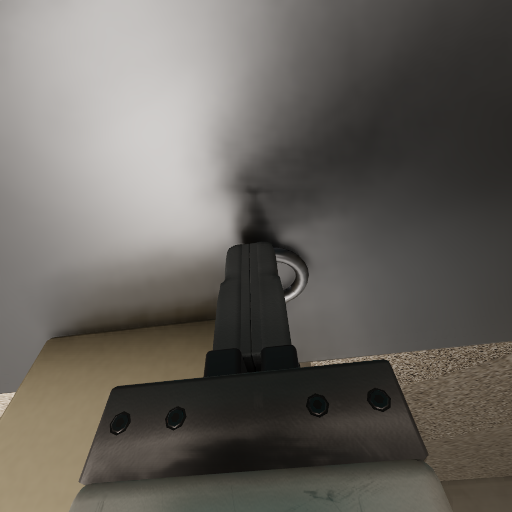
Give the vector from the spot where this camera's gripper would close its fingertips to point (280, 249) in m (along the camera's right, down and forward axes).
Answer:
(0.014, -0.003, 0.005)

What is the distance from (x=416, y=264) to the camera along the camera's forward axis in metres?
0.150

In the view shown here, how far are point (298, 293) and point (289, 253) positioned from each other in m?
0.028

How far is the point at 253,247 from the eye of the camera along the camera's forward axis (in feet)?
0.399

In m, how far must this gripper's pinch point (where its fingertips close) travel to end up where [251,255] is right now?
0.013

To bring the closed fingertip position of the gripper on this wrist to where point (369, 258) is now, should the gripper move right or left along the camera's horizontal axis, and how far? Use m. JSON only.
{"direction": "right", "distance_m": 0.061}

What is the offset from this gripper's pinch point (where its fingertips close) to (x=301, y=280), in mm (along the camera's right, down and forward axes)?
(25, 12, 15)

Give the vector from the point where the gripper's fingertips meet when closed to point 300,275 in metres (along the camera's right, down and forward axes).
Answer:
(0.025, 0.010, 0.012)

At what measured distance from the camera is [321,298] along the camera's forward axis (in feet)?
0.542

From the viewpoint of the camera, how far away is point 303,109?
0.322ft

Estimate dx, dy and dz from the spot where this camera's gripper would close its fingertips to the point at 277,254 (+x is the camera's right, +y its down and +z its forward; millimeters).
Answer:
(12, -1, 4)

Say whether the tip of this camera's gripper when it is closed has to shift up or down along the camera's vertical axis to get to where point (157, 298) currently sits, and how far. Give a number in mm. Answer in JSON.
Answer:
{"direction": "down", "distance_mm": 24}

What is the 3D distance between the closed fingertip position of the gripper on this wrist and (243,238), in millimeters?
10

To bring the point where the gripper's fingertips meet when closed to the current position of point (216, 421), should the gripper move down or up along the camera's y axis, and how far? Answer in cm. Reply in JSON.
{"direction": "down", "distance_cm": 3.6}

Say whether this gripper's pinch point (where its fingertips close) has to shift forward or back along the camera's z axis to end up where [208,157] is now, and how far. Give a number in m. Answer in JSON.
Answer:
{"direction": "back", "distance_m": 0.022}

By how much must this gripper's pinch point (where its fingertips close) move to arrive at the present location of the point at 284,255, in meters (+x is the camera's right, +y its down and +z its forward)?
(0.016, -0.001, 0.004)

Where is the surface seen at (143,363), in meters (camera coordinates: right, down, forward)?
(-0.063, 0.060, 0.156)

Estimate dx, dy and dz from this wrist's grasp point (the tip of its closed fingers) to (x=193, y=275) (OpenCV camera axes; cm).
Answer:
(-3.2, 1.0, 1.9)
